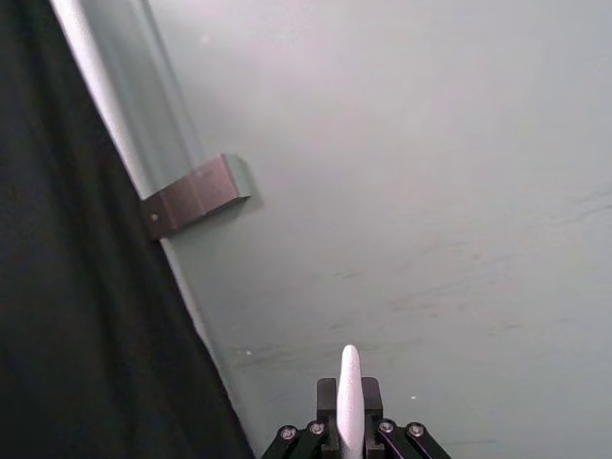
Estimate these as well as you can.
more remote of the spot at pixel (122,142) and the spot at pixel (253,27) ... spot at pixel (122,142)
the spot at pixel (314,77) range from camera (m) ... 0.695
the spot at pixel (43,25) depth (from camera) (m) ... 0.860
